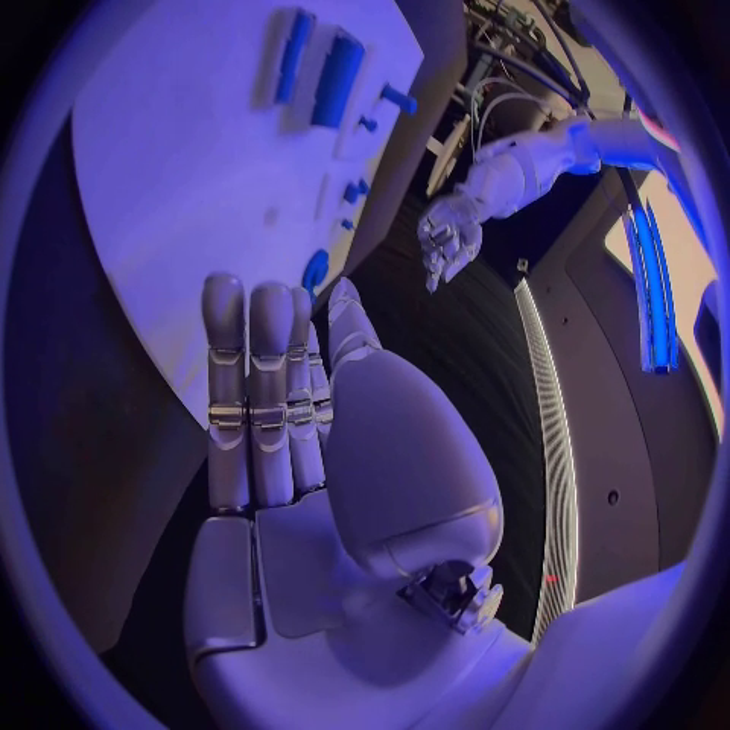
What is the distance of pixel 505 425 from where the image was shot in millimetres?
1261

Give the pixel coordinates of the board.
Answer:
(183, 137)

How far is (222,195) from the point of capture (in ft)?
0.331

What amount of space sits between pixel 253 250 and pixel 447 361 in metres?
1.307

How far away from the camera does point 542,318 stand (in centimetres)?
195.2

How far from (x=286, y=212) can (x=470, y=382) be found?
1.407 metres

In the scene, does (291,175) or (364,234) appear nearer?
(291,175)

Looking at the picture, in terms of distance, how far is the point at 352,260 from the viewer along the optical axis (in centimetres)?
52.1

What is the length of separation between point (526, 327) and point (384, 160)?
9.362 feet

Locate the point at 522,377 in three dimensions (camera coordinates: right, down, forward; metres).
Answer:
(1.614, 0.109, 1.647)

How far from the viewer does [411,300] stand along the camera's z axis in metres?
1.378

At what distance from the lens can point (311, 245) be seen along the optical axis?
265 mm

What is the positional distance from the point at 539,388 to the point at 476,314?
1.001m

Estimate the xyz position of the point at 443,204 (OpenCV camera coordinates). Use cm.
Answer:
(14.5, -22.2, 29.6)

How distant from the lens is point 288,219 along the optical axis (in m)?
0.186

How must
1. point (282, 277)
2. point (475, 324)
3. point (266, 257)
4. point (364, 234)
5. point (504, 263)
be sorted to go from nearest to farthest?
point (266, 257), point (282, 277), point (364, 234), point (475, 324), point (504, 263)

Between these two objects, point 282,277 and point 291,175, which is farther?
point 282,277

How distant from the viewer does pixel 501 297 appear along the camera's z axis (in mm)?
2238
